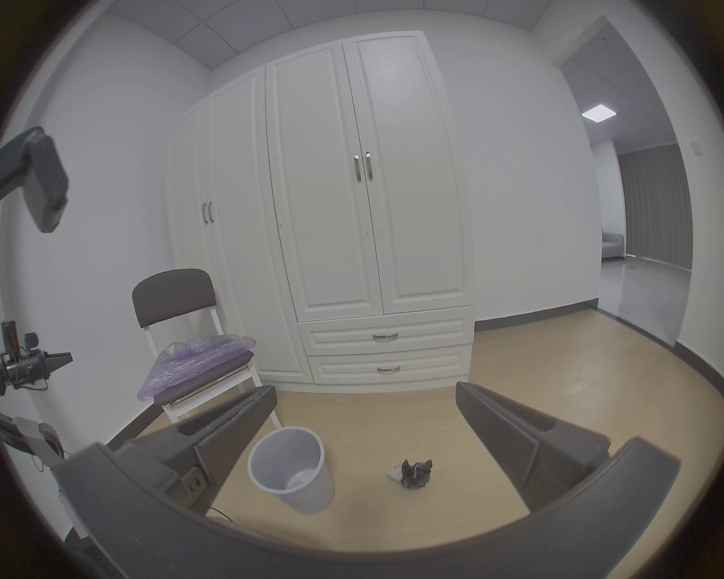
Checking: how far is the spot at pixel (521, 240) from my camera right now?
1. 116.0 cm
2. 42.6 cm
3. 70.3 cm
1

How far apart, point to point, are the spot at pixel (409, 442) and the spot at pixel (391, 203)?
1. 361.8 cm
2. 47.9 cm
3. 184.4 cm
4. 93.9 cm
4

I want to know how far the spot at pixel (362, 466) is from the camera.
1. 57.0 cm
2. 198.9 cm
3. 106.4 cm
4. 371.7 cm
1

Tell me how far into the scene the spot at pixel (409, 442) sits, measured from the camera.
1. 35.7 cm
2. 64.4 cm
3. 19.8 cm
2

